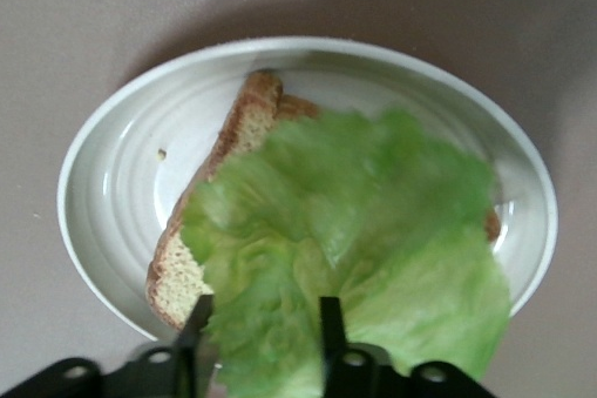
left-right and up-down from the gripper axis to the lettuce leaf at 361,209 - Right 3.0 centimetres; up 4.6 centimetres.
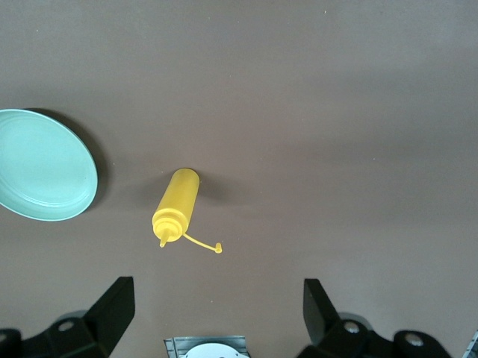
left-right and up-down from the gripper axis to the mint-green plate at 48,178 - Left 28.9 centimetres; up 2.9 centimetres.
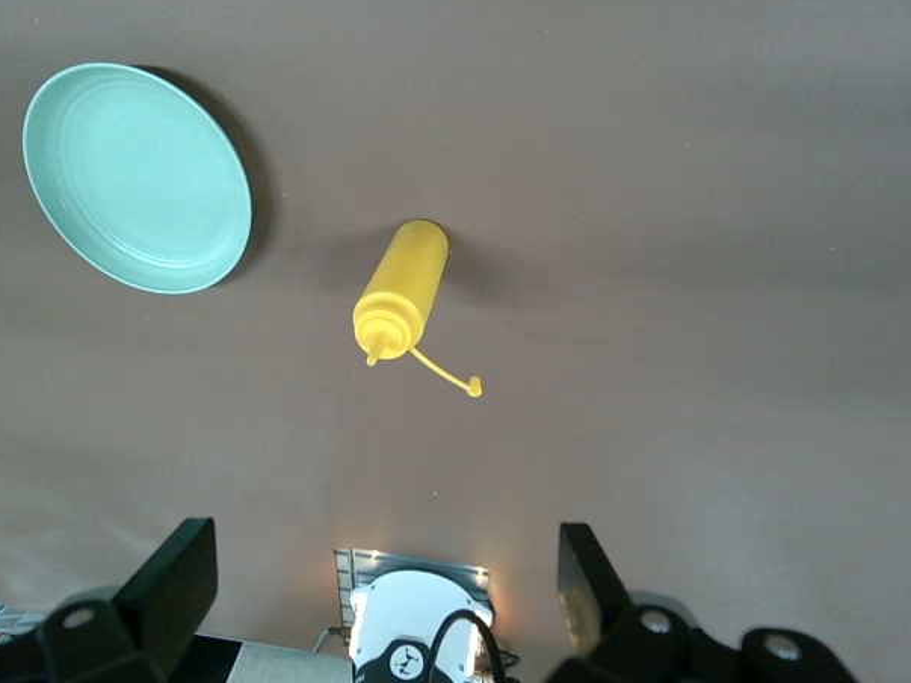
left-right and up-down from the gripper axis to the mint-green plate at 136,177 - Left 22.2 centimetres; up 14.0 centimetres.
